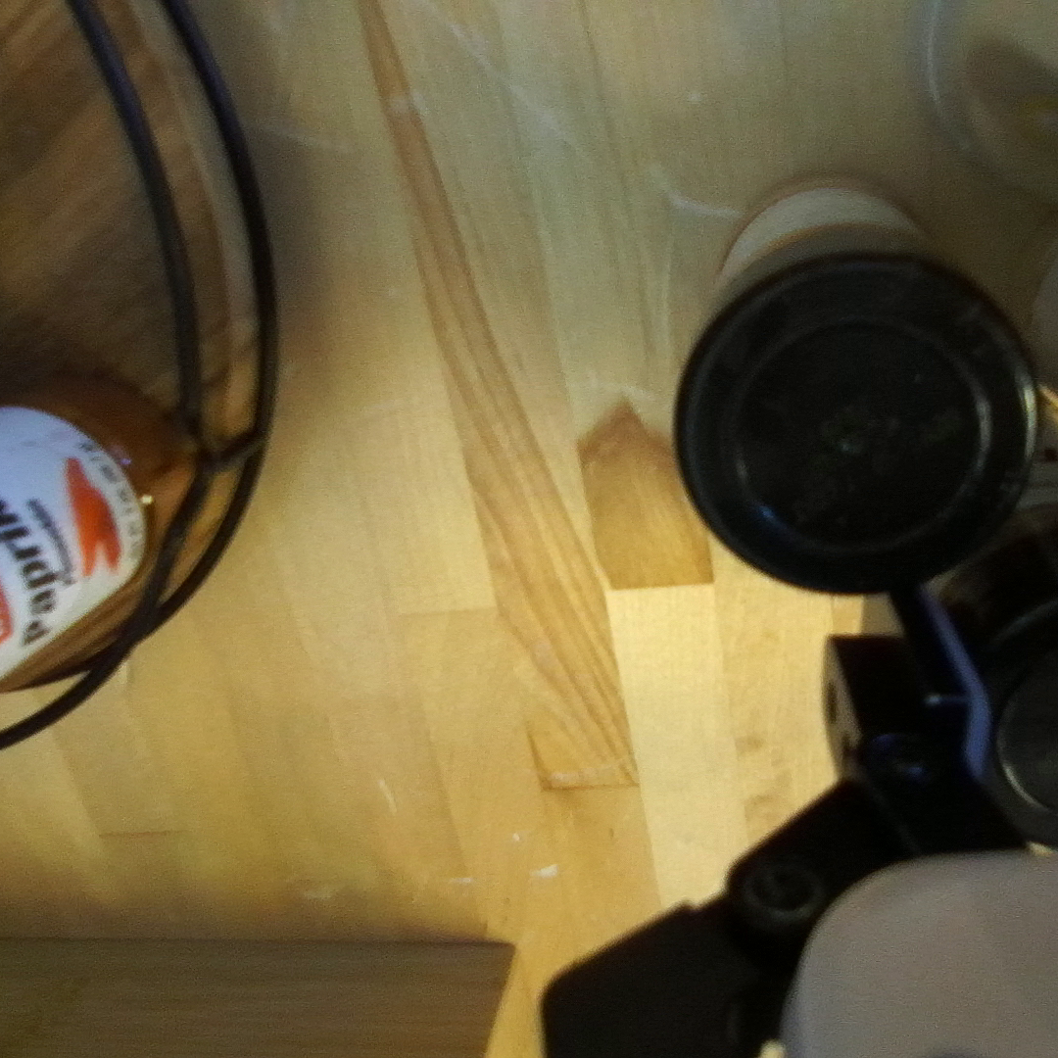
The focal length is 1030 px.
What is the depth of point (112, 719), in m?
0.293
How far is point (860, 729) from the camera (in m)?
0.121
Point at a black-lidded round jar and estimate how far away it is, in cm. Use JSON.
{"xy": [857, 402], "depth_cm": 12.4}
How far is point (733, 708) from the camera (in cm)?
27.0
